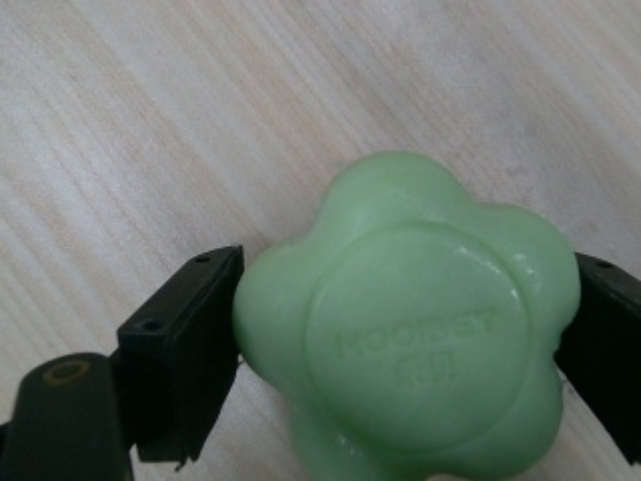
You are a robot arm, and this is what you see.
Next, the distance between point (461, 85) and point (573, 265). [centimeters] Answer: 6.0 centimeters
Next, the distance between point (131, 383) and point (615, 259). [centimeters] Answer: 11.2 centimeters
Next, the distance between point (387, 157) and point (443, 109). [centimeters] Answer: 4.5 centimeters
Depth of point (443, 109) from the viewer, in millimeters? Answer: 107 millimeters
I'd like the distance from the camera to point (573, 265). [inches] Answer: 2.6 inches
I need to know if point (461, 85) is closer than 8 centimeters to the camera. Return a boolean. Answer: false
